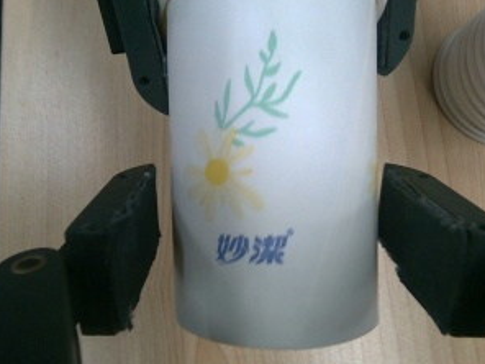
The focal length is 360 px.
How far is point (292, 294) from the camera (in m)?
0.072
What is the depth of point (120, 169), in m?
0.182
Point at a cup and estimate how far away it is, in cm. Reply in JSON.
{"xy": [272, 40], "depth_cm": 6.8}
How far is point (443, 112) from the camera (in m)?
0.193
